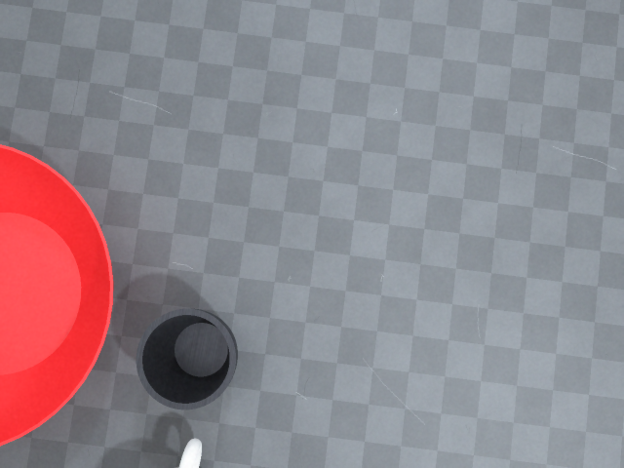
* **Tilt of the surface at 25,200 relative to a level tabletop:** 46°
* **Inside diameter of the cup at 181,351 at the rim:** 6 centimetres
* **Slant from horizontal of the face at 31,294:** 0°
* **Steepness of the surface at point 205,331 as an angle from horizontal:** 0°
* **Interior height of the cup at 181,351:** 6 centimetres
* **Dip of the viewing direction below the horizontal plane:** 85°
